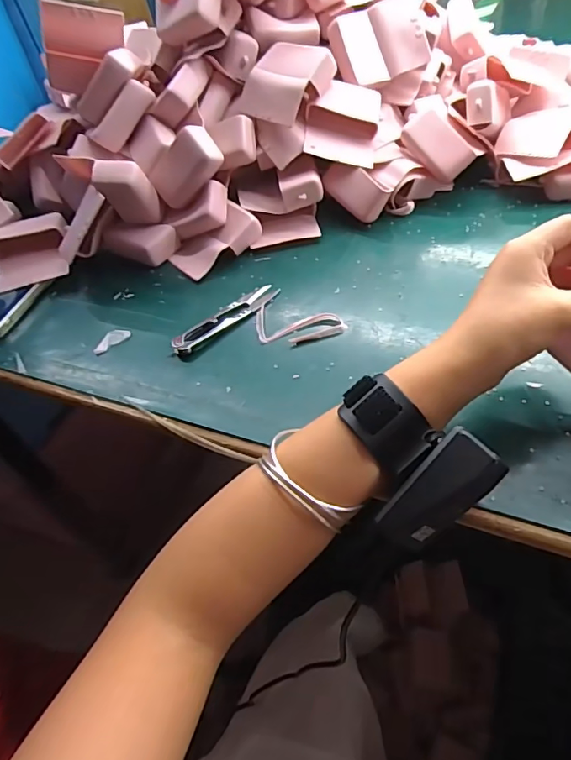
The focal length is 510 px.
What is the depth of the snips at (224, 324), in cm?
43.7
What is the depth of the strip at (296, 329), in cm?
42.1
